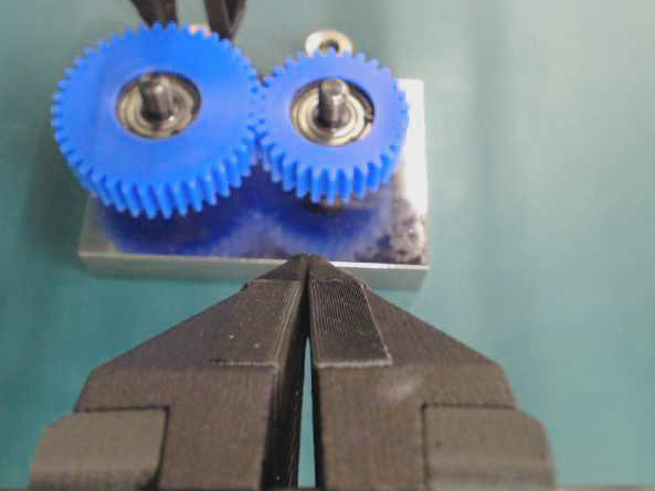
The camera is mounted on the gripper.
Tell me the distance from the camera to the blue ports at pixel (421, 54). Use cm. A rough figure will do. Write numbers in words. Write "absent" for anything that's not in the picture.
absent
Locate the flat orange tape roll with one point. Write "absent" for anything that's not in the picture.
absent
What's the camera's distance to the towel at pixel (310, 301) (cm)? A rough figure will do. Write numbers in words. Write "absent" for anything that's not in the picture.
absent
Point to a small metal base plate. Write "absent" for anything that's not in the picture.
(415, 152)
